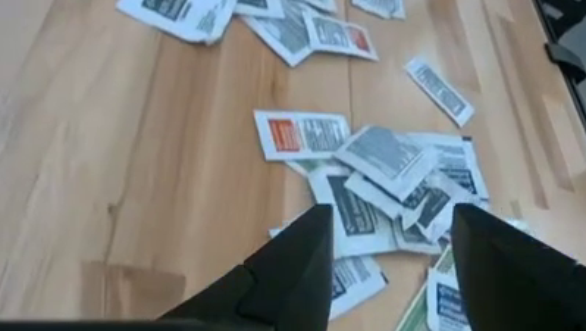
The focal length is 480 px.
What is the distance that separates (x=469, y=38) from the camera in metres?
0.425

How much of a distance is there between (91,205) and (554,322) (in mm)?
191

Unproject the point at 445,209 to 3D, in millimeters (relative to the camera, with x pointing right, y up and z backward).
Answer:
(91, -26, -275)

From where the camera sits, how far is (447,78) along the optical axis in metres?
0.376

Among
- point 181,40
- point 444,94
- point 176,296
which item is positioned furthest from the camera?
point 444,94

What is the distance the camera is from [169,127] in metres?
0.245

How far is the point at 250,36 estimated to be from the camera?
0.302 m

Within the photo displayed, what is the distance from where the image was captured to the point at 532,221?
331 mm

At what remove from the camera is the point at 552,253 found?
0.243 feet

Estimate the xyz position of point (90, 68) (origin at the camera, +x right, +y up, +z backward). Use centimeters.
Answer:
(-9.8, 4.8, -24.3)

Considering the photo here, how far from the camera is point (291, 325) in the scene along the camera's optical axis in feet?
0.219

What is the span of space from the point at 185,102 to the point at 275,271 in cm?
19.7

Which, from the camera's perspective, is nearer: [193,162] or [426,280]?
[193,162]

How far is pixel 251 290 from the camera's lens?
0.068m

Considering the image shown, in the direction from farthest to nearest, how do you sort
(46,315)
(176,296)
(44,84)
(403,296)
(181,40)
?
(181,40), (403,296), (44,84), (176,296), (46,315)

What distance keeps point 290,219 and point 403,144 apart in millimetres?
90

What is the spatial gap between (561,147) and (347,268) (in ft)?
0.894

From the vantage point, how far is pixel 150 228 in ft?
0.709

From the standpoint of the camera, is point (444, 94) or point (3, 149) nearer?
point (3, 149)

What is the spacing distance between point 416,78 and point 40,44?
9.63 inches

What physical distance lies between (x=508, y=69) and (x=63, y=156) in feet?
1.250

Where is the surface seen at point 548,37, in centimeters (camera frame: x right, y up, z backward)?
(29.7, 14.8, -51.4)

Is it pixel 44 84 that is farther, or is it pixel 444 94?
pixel 444 94
